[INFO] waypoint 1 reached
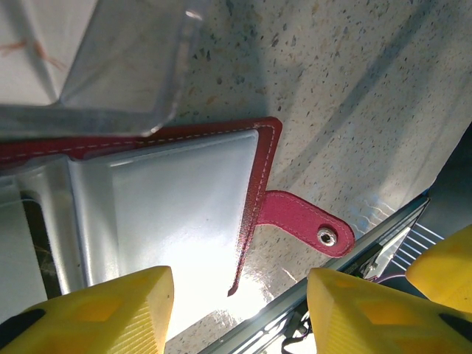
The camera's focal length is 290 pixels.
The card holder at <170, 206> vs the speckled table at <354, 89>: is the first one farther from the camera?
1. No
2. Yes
1.
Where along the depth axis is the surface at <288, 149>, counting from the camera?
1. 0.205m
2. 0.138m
2.
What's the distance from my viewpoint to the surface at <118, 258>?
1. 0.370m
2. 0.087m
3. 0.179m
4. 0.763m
2.
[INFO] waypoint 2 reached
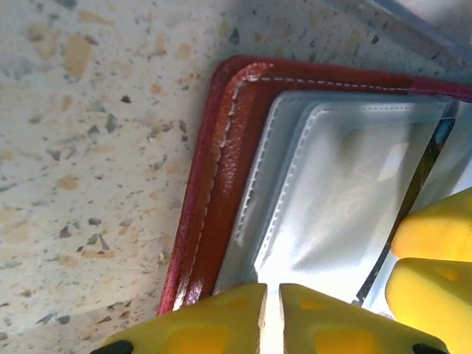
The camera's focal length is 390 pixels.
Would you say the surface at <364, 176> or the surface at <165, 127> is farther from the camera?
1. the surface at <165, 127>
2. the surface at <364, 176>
2.
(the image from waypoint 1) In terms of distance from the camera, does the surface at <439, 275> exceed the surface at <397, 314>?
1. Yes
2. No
1.
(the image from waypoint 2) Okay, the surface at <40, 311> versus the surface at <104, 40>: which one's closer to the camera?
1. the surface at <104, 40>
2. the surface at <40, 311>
1.
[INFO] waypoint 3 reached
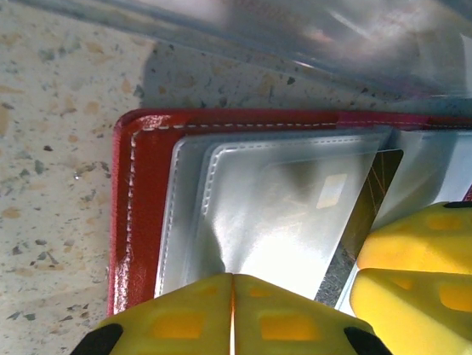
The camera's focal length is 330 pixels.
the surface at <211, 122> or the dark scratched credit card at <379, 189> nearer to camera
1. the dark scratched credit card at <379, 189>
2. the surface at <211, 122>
2.
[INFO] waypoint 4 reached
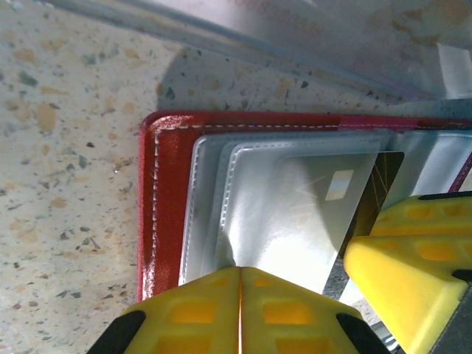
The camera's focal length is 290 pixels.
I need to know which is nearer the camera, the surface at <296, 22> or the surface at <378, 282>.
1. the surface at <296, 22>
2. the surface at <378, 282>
1.
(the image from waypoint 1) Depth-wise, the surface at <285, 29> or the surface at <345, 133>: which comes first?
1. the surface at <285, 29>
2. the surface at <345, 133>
1.
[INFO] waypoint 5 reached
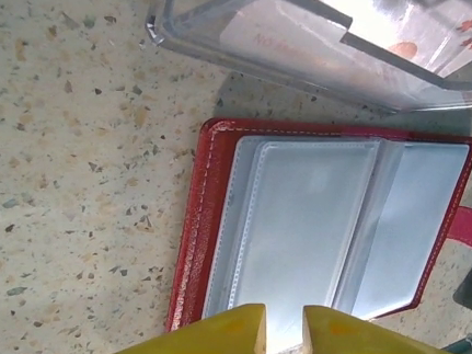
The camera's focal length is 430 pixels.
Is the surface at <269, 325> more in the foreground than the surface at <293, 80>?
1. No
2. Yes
1.
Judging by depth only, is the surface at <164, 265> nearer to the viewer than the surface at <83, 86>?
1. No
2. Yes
1.
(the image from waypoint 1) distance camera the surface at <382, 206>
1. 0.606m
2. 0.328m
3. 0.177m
2.
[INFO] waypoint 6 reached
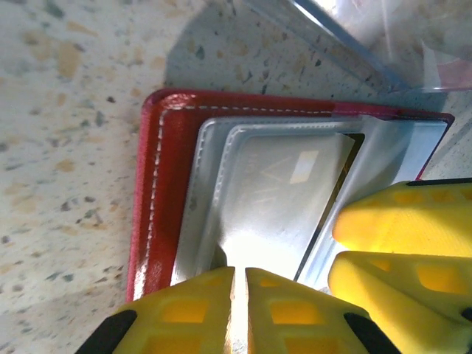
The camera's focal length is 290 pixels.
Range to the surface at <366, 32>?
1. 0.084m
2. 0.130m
1.
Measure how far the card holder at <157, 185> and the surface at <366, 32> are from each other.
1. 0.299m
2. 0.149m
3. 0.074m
3.
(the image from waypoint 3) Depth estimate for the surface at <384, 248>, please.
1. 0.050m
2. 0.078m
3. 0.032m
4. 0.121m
4.
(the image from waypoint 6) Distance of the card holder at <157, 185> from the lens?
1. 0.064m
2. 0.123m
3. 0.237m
1.
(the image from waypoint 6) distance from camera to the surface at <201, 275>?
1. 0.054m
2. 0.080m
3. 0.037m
2.
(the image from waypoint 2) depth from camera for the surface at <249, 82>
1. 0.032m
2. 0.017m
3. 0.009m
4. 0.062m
4.
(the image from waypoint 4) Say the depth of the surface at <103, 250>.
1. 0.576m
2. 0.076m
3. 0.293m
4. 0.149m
2.
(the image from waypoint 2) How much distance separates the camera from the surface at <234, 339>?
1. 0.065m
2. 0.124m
1.
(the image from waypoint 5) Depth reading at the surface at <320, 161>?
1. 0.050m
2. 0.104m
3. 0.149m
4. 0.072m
3.
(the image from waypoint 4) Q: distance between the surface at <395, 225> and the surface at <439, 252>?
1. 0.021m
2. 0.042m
1.
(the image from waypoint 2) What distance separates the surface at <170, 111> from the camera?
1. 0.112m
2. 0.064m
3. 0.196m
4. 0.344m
2.
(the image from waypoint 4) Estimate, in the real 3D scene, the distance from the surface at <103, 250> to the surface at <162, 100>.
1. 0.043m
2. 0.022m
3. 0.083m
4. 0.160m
1.
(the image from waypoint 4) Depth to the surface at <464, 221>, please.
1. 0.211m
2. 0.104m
2.
